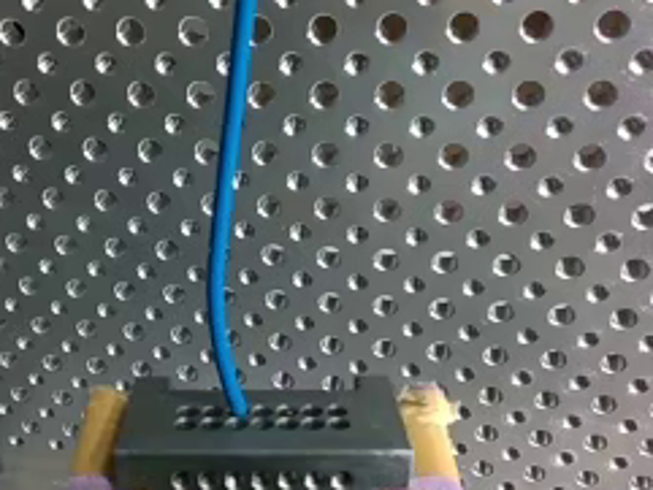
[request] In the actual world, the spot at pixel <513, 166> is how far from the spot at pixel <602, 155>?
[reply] Straight line: 2.6 cm.
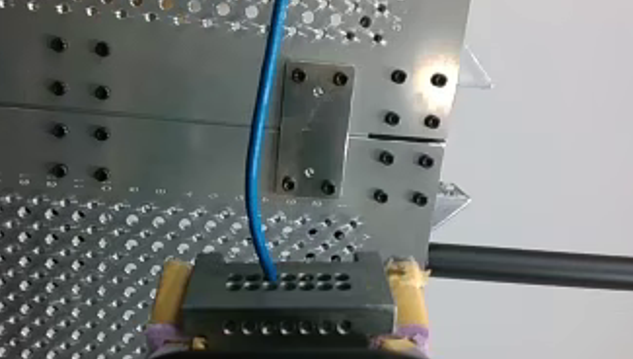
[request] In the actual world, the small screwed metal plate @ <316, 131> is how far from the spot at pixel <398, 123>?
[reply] Straight line: 6.2 cm.
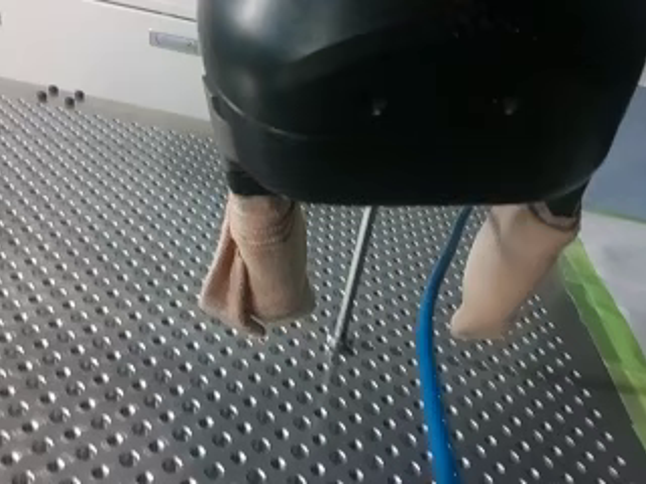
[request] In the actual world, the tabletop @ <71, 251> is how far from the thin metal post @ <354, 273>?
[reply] Straight line: 20.8 cm.
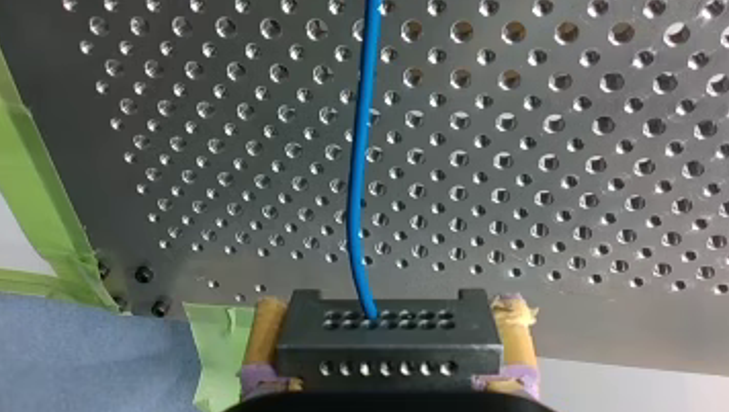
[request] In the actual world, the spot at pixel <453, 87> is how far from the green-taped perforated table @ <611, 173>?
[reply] Straight line: 8.1 cm.
